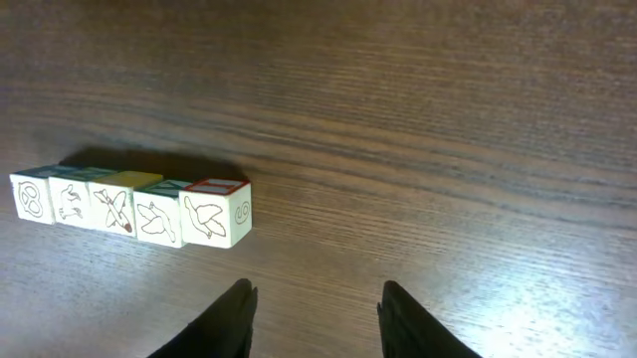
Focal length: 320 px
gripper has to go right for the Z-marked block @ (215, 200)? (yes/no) no
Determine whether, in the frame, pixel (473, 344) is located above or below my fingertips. Below.
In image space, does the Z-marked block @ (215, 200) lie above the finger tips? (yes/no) Yes.
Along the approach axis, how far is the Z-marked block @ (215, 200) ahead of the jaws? 7.6 centimeters.
